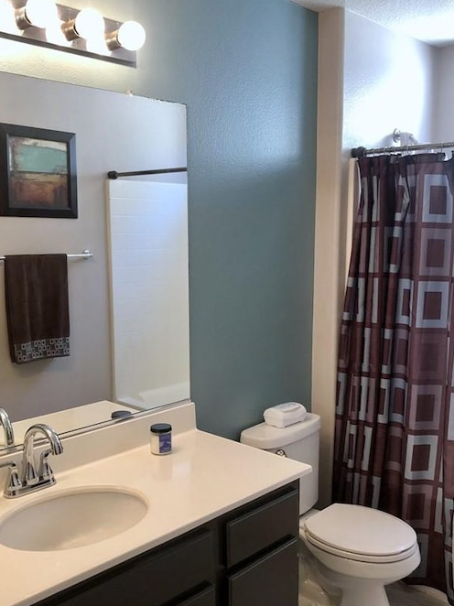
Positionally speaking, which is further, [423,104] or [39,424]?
[423,104]

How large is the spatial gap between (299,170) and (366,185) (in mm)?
303

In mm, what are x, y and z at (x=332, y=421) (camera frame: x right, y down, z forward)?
(506, 568, 2931)

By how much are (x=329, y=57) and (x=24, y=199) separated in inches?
64.3

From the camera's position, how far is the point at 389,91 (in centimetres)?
307

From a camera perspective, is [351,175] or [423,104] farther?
[423,104]

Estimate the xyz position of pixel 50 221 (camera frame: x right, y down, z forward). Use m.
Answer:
(-0.53, -0.24, 1.87)

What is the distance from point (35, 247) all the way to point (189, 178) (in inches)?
26.8

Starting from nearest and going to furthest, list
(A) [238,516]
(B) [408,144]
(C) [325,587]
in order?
(A) [238,516] → (C) [325,587] → (B) [408,144]

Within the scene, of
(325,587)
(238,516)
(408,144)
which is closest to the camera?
(238,516)

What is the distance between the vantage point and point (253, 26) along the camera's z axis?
2463 millimetres

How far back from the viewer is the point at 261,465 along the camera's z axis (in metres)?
1.96

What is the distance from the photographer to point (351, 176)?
2.85 m

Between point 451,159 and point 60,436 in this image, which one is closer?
point 60,436

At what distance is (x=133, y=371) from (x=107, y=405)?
0.53ft

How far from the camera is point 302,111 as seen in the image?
2759 mm

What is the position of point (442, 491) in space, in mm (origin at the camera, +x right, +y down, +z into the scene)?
(922, 805, 2613)

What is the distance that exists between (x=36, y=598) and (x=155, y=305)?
1129 mm

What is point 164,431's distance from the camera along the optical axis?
203 centimetres

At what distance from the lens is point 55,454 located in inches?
65.6

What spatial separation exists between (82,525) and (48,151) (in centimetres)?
111

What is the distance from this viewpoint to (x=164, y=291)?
2.22 meters

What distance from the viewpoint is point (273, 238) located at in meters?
2.66
